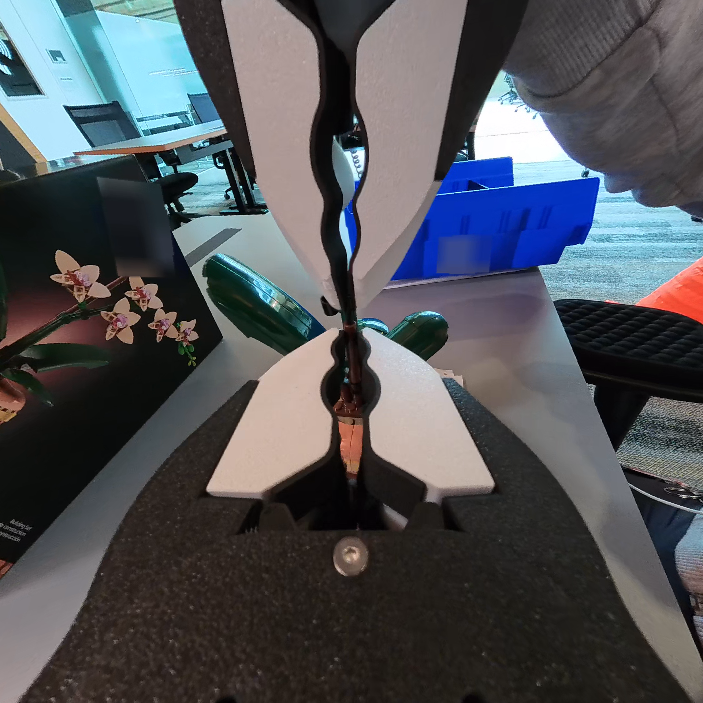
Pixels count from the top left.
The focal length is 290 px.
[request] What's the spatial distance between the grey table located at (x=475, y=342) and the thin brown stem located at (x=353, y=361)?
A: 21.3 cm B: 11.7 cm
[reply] A
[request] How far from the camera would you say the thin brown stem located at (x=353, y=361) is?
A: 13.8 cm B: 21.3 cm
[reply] A
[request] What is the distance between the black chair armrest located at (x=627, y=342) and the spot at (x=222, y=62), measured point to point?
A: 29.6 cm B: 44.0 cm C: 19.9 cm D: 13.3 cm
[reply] B
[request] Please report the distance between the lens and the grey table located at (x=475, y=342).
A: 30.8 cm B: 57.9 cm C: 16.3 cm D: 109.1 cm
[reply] A
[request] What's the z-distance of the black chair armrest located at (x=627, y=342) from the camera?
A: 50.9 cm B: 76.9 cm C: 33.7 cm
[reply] C
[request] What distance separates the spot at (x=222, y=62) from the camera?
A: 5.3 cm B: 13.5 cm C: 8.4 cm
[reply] C
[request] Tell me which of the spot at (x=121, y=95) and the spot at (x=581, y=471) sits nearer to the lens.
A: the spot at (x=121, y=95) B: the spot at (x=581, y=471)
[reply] B
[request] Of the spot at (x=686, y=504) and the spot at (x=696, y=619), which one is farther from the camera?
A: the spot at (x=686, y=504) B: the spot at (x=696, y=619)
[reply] A
